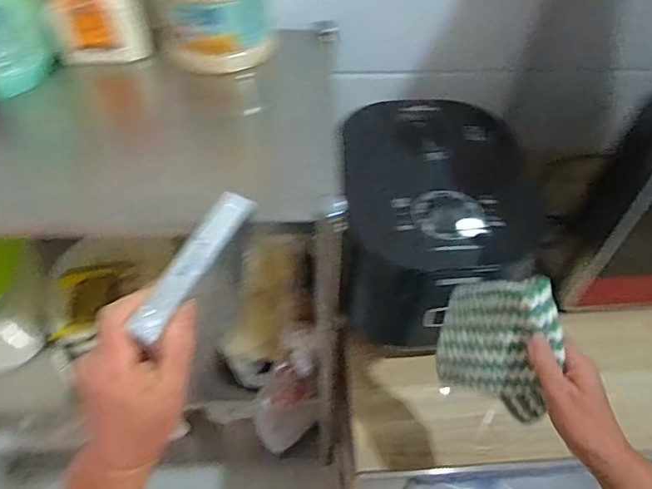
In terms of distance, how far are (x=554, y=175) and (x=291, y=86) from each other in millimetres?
502

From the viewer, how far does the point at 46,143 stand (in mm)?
745

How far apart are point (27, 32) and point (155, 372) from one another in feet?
1.774

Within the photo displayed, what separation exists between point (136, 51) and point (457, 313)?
1.839ft

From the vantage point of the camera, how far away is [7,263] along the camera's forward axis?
877 mm

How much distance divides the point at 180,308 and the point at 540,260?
0.631m

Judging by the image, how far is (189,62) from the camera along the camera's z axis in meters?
0.724

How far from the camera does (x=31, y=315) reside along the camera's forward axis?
0.959 m

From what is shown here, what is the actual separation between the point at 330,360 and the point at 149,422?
1.690ft

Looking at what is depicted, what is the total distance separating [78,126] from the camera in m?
0.755

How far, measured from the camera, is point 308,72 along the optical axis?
0.775 meters

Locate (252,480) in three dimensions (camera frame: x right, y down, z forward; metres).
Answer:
(-0.179, 0.575, 1.263)

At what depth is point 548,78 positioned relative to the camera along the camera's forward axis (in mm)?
832

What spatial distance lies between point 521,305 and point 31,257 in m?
0.878

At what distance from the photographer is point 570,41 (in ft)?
2.549

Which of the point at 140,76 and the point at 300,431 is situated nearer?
the point at 140,76

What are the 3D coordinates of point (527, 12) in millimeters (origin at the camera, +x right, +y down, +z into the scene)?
(314, -361, 789)

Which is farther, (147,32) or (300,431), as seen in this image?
(300,431)

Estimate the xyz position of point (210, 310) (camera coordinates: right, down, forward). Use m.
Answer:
(-0.210, 0.121, 0.949)

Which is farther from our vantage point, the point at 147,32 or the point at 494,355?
the point at 147,32

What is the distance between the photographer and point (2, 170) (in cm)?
72.6

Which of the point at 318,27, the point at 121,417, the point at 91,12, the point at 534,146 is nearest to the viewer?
the point at 121,417

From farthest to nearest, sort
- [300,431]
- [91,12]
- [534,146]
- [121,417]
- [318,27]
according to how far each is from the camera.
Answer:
[300,431] → [534,146] → [318,27] → [91,12] → [121,417]
